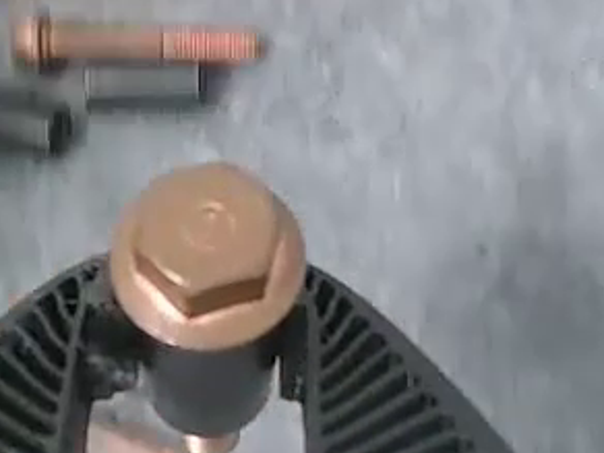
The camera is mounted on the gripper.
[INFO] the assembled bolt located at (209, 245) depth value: 10.9 centimeters
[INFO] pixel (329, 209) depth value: 27.3 centimeters
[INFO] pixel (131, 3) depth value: 29.5 centimeters
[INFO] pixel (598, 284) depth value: 26.5 centimeters
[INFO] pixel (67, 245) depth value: 27.2 centimeters
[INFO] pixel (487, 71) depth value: 28.5 centimeters
